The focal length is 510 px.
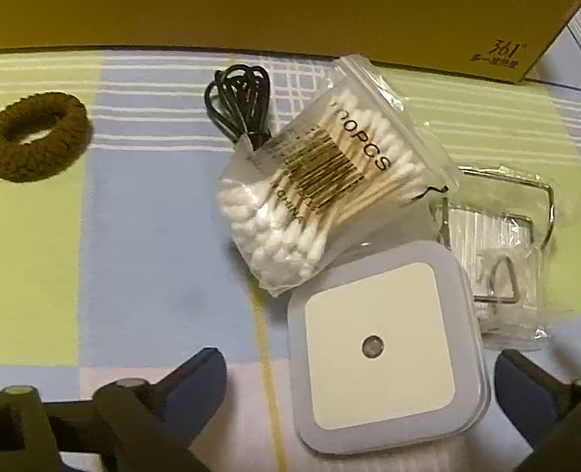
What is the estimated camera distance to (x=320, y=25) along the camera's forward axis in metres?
0.25

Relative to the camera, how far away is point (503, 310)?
21.3 cm

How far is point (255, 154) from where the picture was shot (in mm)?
177

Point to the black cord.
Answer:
(240,105)

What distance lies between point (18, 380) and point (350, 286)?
0.13 metres

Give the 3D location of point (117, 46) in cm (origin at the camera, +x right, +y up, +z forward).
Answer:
(-9.4, 9.8, 24.4)

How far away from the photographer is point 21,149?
193 millimetres

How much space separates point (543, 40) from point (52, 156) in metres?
0.28

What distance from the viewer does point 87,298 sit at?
18.4cm

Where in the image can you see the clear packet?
(504, 264)

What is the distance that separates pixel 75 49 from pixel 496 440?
275 mm

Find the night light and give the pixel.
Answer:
(385, 348)

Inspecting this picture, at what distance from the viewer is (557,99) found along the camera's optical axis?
1.031 feet

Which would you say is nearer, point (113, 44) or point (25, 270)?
point (25, 270)

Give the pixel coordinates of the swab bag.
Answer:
[322, 181]

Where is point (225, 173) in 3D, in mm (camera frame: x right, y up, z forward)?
(-22, 21, 172)

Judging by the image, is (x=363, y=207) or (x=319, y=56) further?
(x=319, y=56)

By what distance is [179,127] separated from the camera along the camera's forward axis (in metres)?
0.23

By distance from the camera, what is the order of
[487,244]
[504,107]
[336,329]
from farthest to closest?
1. [504,107]
2. [487,244]
3. [336,329]

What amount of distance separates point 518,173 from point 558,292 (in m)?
0.07

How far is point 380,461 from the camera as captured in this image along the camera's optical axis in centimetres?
17.9

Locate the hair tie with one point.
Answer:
[36,134]
